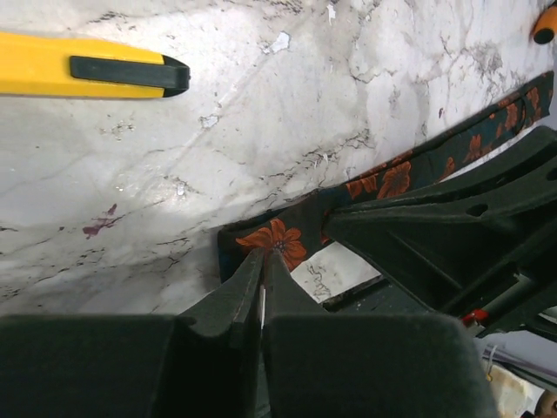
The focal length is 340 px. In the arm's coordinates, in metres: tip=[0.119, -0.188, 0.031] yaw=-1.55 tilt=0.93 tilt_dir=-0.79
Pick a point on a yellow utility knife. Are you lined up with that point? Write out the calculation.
Yellow utility knife: at (39, 65)
Spot straight below the gripper: (238, 244)
Error right in the image ≈ -0.069 m
Error up in the image ≈ 0.073 m
Image right, in the arm's axes = (cos(yaw), sin(yaw)) = (cos(-1.55), sin(-1.55)) = (0.021, -1.000)
Image up, in the arm's axes = (-sin(yaw), cos(yaw)) = (1.000, 0.021)
Move = error right × image right + error up × image up = -0.069 × (0.021, -1.000) + 0.073 × (1.000, 0.021) = (0.072, 0.071) m
New position = tip + move = (0.119, -0.188) + (0.072, 0.071) = (0.191, -0.117) m
Distance to move = √(0.072² + 0.071²) = 0.101 m
Lined up (within 0.02 m)? 0.101 ≥ 0.02, so no
